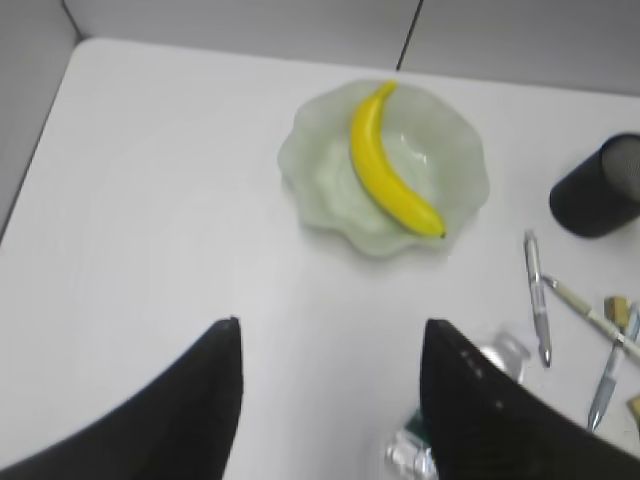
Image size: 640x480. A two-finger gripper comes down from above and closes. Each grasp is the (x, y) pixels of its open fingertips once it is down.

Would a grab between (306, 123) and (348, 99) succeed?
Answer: No

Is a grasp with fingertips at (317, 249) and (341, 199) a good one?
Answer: Yes

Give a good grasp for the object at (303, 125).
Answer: [[353, 193], [395, 169]]

